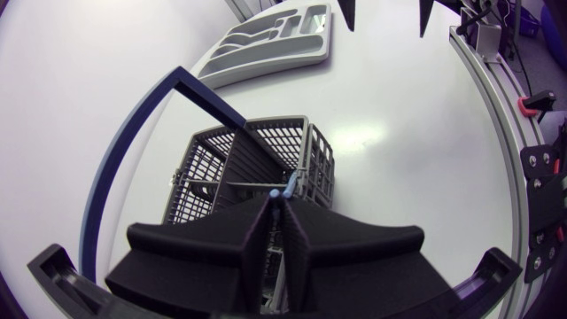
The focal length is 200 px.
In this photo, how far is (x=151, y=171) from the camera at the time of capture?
1.585ft

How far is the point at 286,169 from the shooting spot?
10.19 inches

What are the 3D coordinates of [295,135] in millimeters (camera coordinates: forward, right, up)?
(192, 19, 9)

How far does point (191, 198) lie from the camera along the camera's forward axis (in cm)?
22.5

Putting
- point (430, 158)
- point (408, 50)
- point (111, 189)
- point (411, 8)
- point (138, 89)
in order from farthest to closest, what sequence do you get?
1. point (138, 89)
2. point (111, 189)
3. point (411, 8)
4. point (408, 50)
5. point (430, 158)

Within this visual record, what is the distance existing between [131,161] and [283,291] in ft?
2.19

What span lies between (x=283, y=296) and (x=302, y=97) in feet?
1.02

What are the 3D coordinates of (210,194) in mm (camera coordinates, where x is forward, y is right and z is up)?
(210, -72, -55)

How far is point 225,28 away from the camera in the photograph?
39.83 inches

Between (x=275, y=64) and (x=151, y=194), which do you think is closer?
(x=275, y=64)

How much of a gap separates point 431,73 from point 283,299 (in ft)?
1.21

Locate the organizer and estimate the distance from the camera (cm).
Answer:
[265,44], 43.9 cm

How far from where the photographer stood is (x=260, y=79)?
44.6cm

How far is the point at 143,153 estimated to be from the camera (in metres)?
0.57

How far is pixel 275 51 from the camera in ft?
1.47

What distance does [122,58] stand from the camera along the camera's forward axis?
20.12 inches

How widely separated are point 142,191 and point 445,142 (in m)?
0.67

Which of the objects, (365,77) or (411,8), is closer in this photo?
(365,77)
